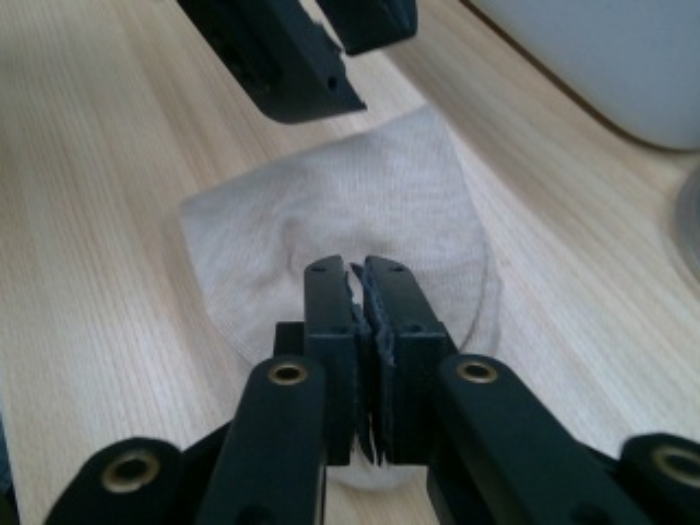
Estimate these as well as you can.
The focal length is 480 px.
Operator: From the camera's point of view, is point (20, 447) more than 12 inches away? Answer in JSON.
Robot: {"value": false}
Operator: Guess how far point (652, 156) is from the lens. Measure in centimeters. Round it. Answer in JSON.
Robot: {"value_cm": 17}
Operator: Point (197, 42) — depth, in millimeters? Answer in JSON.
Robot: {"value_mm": 205}
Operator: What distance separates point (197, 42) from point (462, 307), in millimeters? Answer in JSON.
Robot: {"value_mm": 170}
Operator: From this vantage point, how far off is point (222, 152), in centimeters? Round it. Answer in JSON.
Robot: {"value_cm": 18}
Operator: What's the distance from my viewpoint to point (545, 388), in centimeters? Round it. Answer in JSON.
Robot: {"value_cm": 14}
